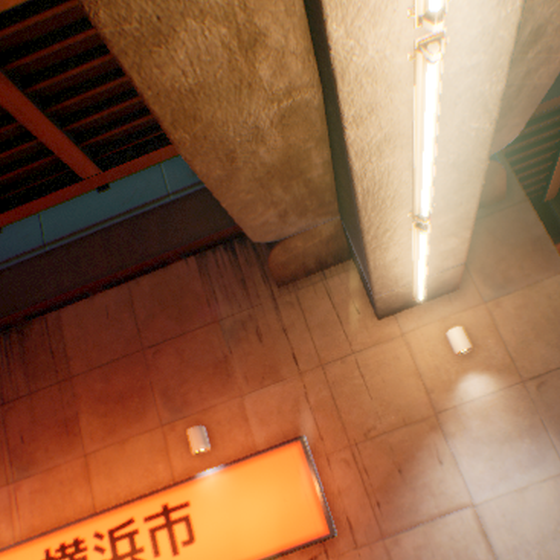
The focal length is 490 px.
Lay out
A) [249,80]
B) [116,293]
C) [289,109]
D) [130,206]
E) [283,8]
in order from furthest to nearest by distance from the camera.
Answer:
[130,206] → [116,293] → [289,109] → [249,80] → [283,8]

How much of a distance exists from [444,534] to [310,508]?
83.0 inches

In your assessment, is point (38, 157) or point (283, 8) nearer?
point (283, 8)

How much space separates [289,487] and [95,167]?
5691mm

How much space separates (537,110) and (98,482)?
10.7m

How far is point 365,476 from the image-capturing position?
7351 mm

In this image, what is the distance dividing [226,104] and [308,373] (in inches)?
193

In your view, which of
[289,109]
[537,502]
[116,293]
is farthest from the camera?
[116,293]

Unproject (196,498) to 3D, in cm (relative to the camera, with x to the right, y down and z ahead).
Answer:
(-137, 360, 771)

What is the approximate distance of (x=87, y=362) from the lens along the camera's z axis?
954 centimetres

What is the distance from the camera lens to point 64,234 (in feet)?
36.1

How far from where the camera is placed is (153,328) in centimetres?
949

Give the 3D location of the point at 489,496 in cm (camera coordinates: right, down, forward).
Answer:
(321, 332, 675)

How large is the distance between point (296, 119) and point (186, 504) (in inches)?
238

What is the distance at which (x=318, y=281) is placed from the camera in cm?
905

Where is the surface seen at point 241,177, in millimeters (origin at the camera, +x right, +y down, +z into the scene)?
(-392, -1096, 5881)

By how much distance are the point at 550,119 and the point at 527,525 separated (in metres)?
8.25

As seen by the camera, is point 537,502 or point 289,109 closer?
point 289,109

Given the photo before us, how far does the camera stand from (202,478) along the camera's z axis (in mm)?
7827

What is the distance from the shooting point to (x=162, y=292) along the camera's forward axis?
978 centimetres

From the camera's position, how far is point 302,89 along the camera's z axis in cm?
475

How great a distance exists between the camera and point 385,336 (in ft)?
27.1

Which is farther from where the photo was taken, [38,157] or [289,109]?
[38,157]
